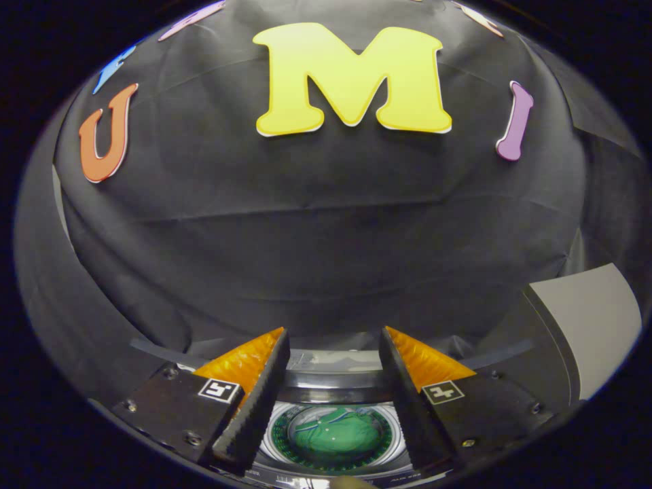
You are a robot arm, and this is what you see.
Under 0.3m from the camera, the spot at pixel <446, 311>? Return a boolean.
false
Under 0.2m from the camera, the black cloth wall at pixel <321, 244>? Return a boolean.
false
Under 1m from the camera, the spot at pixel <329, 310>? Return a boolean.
true
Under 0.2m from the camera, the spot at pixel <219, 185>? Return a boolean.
false
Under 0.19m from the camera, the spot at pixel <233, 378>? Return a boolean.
true
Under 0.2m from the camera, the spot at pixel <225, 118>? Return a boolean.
false
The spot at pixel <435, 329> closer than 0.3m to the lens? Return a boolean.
false
